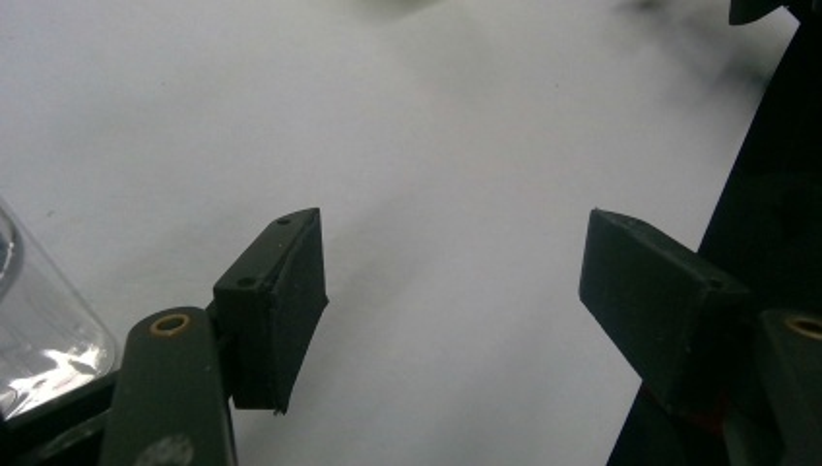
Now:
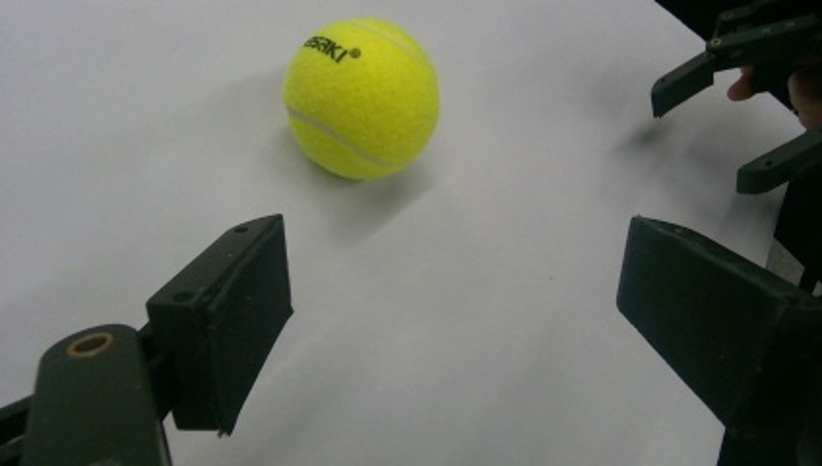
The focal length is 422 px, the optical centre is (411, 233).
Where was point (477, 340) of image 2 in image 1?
[492, 117]
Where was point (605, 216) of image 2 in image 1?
[608, 54]
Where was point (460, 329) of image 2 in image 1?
[476, 106]
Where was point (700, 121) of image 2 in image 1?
[700, 0]
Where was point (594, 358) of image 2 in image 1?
[595, 153]
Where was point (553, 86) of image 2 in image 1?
out of view
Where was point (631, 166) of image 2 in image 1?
[633, 22]
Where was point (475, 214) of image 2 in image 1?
[490, 26]
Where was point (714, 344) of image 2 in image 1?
on the gripper
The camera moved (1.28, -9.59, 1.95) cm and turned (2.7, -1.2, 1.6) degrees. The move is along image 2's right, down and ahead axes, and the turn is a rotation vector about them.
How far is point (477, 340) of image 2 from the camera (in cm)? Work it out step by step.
Match in image 1: (492, 117)
Lens distortion: small
Without the rotation = (492, 117) rotated by (-2.7, 1.2, -1.6) degrees = (497, 135)
Parallax in y = 135 − 340 = -205 px
Pixels from centre = 135 − 233 = -98 px
Depth = (focal length × move down − pixels from centre × move ahead) / parallax = (422 × (-9.59) − (-98) × 1.95) / (-205) = (-4046.98 − (-191.1)) / (-205) = -3855.88 / (-205) = 18.8 cm
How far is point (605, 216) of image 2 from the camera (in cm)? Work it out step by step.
Match in image 1: (608, 54)
Lens distortion: small
Without the rotation = (608, 54) rotated by (-2.7, 1.2, -1.6) degrees = (610, 70)
Parallax in y = 70 − 216 = -146 px
Pixels from centre = 70 − 233 = -163 px
Depth = (focal length × move down − pixels from centre × move ahead) / parallax = (422 × (-9.59) − (-163) × 1.95) / (-146) = (-4046.98 − (-317.85)) / (-146) = -3729.13 / (-146) = 25.5 cm
